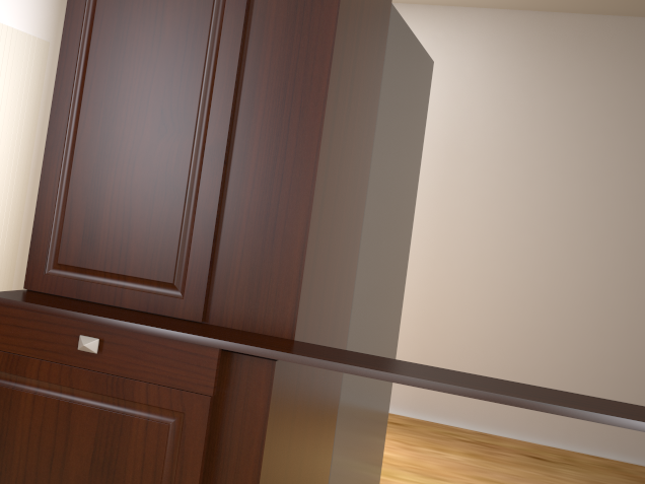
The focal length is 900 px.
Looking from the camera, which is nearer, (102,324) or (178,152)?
(102,324)

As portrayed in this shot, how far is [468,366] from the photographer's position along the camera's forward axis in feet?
17.5

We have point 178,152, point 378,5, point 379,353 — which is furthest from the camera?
point 379,353

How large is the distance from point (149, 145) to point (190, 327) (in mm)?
466

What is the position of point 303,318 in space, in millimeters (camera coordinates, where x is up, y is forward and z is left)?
(-180, 2170, 46)

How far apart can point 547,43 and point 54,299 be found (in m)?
3.84

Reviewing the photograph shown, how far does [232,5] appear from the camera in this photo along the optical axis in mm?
2140

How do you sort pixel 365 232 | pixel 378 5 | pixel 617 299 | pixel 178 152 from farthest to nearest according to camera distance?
pixel 617 299 → pixel 365 232 → pixel 378 5 → pixel 178 152

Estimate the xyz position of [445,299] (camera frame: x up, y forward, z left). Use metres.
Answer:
(-0.33, 5.38, -0.72)

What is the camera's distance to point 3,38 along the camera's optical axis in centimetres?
509

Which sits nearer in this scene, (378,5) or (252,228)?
(252,228)

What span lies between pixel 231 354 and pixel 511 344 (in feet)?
11.5

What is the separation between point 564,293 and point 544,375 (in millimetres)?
477

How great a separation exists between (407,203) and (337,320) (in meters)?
0.96

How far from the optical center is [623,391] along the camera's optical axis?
5.13m

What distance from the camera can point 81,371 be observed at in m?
2.05

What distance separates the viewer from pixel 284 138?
213 centimetres

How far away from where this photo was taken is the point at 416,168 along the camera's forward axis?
11.3 ft

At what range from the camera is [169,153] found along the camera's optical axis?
7.15 ft

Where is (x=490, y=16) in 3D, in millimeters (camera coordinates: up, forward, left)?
(1341, 5309, -1001)

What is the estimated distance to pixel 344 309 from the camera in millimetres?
2576

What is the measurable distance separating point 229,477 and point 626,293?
363cm

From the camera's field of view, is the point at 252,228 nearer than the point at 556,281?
Yes
